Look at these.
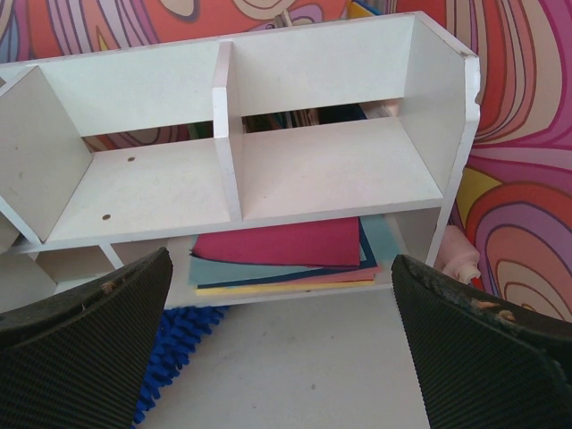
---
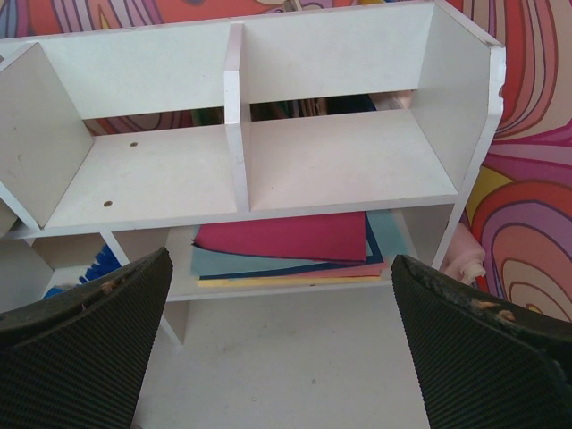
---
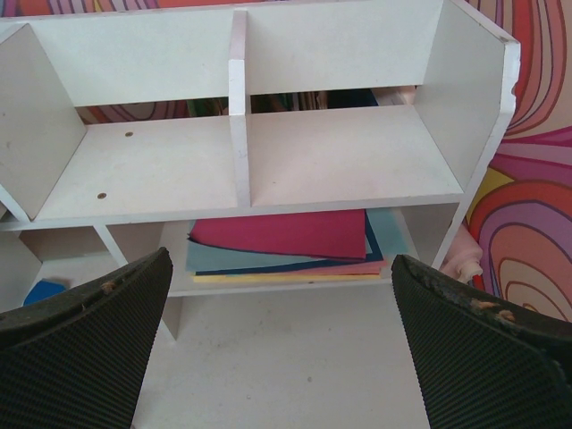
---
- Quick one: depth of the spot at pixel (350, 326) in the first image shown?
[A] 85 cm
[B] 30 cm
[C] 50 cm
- C
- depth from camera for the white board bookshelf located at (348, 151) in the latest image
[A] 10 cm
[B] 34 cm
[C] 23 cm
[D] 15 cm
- B
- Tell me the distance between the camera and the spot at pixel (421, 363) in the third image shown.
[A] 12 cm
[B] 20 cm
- A
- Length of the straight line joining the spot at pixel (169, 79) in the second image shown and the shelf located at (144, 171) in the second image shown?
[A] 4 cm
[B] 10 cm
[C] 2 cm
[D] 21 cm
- B
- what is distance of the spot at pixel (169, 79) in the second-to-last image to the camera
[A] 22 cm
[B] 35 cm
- B
